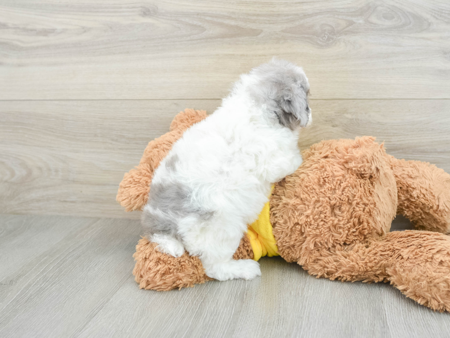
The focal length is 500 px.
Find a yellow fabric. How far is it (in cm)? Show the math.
Position in the image: (263, 235)
Opposite edges: (258, 260), (273, 185)
Apparent size = √((273 - 258)² + (260 - 185)²) = 76 px
Physical size ≈ 10.6 cm
Distance from the camera = focal length · physical size / apparent size = 500 · 10.6 / 76 = 69.7 cm
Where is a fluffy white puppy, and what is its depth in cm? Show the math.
Position in the image: (228, 170)
Opposite edges: (176, 255), (294, 64)
Apparent size = √((294 - 176)² + (255 - 64)²) = 225 px
Physical size ≈ 28.6 cm
Distance from the camera = focal length · physical size / apparent size = 500 · 28.6 / 225 = 63.6 cm
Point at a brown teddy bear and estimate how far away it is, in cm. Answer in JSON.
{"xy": [334, 220], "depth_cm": 65.1}
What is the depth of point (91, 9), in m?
0.811
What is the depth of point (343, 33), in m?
0.751
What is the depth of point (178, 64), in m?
0.801
